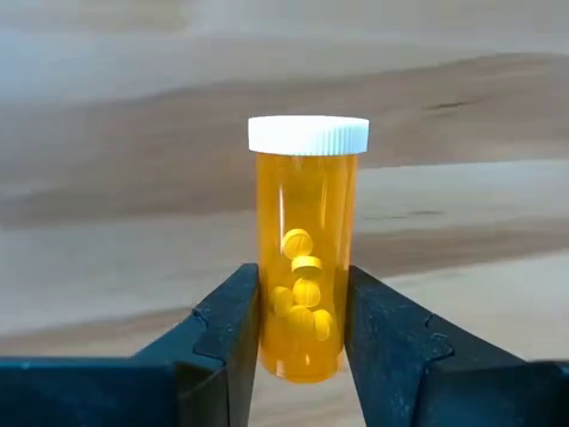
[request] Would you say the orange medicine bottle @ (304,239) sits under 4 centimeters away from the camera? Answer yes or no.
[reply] no
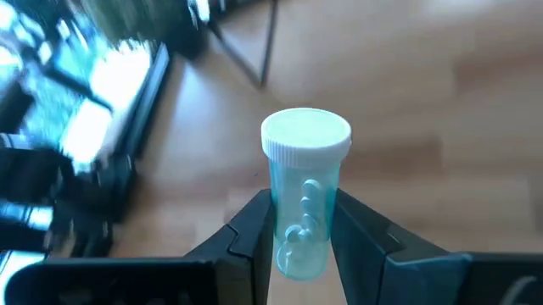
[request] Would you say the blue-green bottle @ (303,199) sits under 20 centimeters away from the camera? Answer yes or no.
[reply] yes
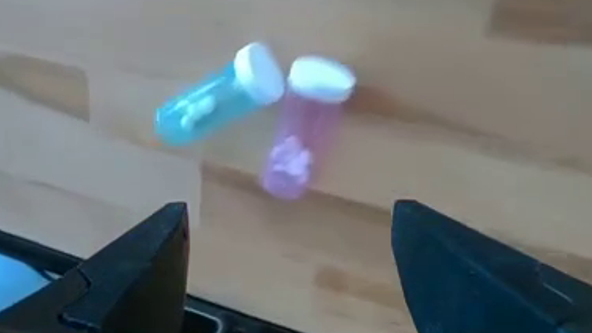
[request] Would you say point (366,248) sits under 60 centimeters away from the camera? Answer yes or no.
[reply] yes
